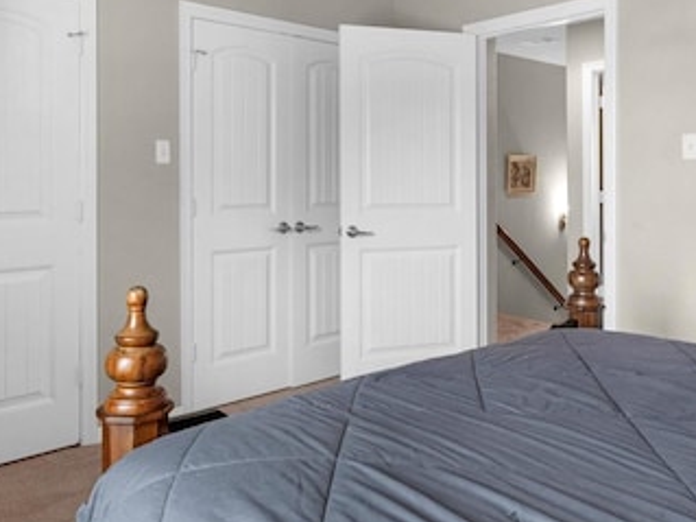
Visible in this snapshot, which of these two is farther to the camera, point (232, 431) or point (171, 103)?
point (171, 103)

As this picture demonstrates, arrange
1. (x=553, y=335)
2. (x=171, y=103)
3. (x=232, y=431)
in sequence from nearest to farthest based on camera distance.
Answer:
(x=232, y=431)
(x=553, y=335)
(x=171, y=103)

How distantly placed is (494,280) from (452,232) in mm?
494

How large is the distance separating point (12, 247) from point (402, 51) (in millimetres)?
2086

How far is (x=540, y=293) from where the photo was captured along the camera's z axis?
5.91 metres

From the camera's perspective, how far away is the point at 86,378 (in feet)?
9.71

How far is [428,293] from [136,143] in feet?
5.54

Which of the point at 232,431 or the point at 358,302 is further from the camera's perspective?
the point at 358,302

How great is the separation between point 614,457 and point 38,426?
2.53 metres

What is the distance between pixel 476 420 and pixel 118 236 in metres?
2.20

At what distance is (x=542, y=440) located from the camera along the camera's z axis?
1116 mm

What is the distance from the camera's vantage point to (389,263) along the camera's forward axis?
352 cm

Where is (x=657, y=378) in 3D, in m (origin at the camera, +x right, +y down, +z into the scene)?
(0.66, 0.24, 1.42)

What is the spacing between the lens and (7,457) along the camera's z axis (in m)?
2.83

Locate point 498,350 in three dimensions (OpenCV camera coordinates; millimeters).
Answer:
(379, 214, 1676)

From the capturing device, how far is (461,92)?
3.51 m

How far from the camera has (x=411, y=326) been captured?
11.8ft

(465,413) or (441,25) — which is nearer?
(465,413)

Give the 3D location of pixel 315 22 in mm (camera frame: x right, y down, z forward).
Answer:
(-183, -1345, 3551)

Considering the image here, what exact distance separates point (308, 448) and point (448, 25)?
3.11m

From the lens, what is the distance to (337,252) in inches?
149

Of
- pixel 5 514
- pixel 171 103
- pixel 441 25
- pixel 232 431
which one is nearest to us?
pixel 232 431

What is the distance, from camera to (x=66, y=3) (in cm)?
271
